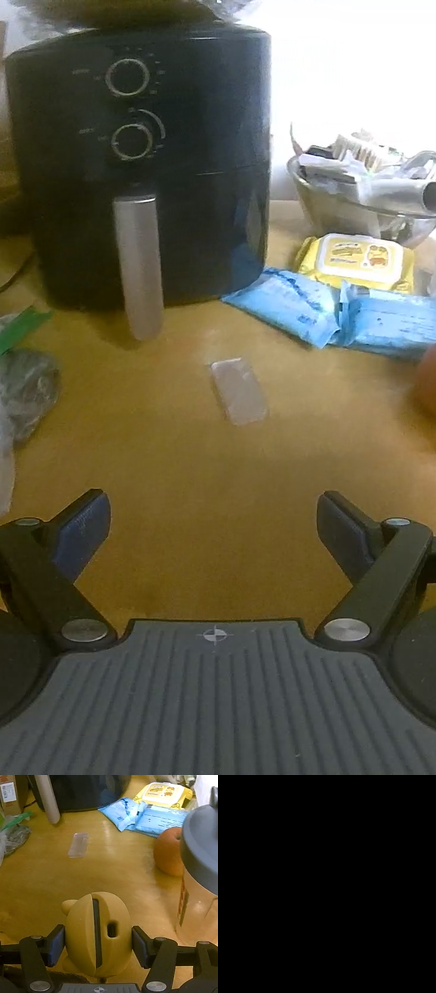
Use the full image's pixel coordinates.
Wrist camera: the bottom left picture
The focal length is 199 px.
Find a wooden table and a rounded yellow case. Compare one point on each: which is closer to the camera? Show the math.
Wooden table: at (22, 909), depth ≈ 34.2 cm
Rounded yellow case: at (85, 923), depth ≈ 12.2 cm
Compare the depths: 12.2 < 34.2
Closer to the camera: rounded yellow case
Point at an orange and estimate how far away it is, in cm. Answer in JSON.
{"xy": [169, 851], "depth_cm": 28.0}
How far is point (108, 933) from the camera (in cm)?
12.7
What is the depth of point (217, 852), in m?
0.108
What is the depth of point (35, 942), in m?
0.094
